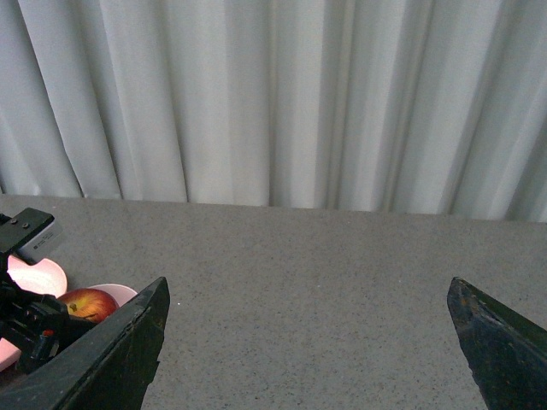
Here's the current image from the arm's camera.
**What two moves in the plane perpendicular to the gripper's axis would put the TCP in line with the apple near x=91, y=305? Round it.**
You'd move 0.20m left and 0.20m down.

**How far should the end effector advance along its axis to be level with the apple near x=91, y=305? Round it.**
Still 0.19m.

